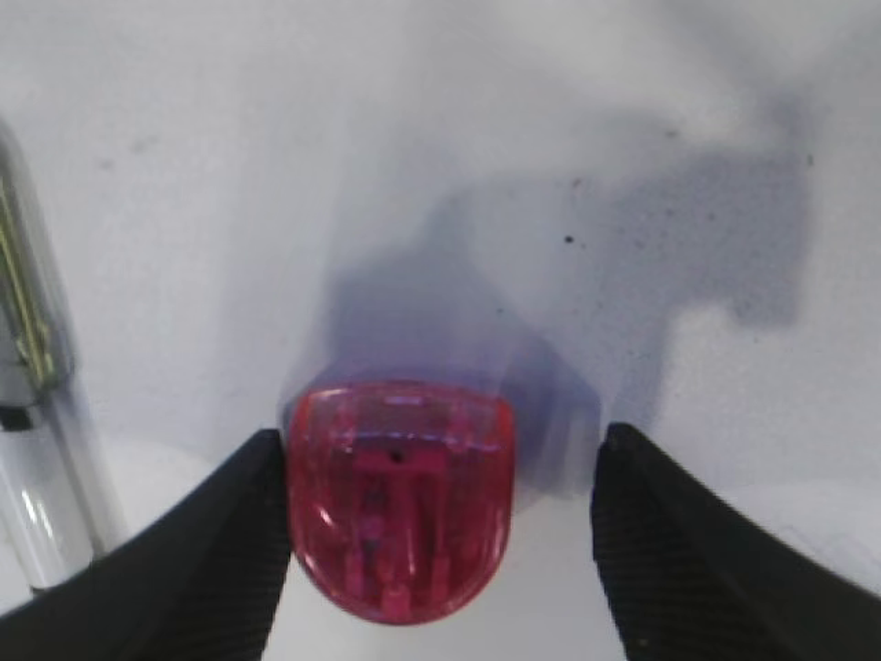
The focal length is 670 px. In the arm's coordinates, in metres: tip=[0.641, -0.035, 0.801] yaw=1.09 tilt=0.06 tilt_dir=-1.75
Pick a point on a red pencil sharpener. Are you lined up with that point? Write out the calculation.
Red pencil sharpener: at (401, 503)
Spot straight below the gripper: (436, 445)
Gap right in the image ≈ -0.005 m
Gap up in the image ≈ -0.001 m
Image right, in the arm's axes = (cos(yaw), sin(yaw)) = (cos(1.09), sin(1.09)) = (0.462, 0.887)
Image up, in the arm's axes = (-sin(yaw), cos(yaw)) = (-0.887, 0.462)
Move = gap right * image right + gap up * image up = -0.005 * (0.462, 0.887) + (-0.001) * (-0.887, 0.462) = (-0.001, -0.005) m
Goal = tip + move = (0.641, -0.035) + (-0.001, -0.005) = (0.640, -0.040) m
Distance to move = sqrt((-0.001)^2 + (-0.005)^2) = 0.005 m
Lined up (within 0.02 m)? 0.005 < 0.02, so yes
